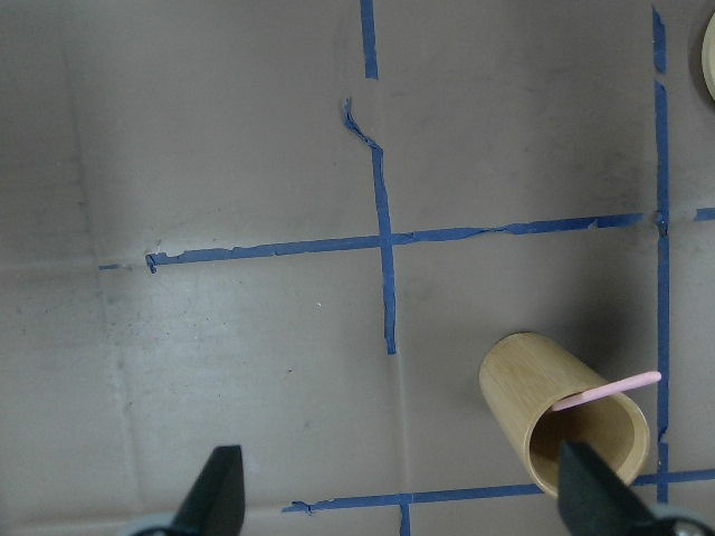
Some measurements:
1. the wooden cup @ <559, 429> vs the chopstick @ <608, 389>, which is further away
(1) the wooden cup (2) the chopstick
(1)
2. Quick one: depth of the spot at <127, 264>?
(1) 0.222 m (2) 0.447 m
(2)
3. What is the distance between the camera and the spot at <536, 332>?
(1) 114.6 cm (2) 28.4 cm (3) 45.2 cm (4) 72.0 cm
(3)
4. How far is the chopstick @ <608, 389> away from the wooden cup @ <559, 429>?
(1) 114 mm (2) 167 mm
(1)
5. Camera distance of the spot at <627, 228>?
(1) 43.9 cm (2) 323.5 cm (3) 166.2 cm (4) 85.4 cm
(1)
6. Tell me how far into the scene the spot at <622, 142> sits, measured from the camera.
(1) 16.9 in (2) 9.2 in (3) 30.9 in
(1)
